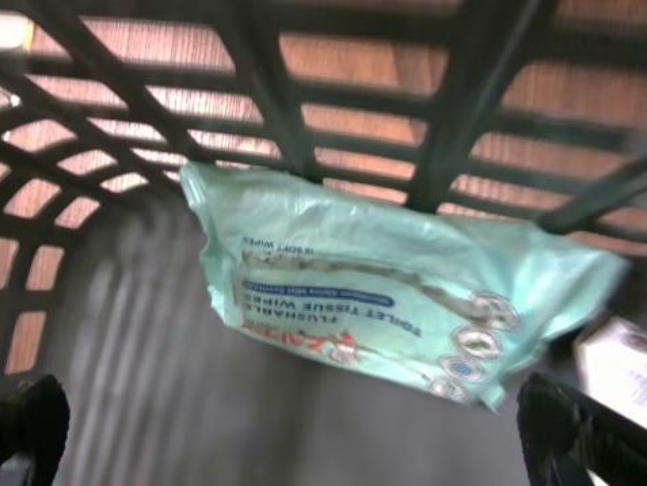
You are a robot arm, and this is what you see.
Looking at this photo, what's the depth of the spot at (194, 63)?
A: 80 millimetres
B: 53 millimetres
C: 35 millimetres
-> A: 80 millimetres
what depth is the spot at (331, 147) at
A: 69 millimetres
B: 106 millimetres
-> B: 106 millimetres
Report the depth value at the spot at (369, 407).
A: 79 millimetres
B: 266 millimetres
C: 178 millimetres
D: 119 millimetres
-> C: 178 millimetres
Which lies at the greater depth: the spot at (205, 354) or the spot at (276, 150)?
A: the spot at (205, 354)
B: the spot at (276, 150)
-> A: the spot at (205, 354)
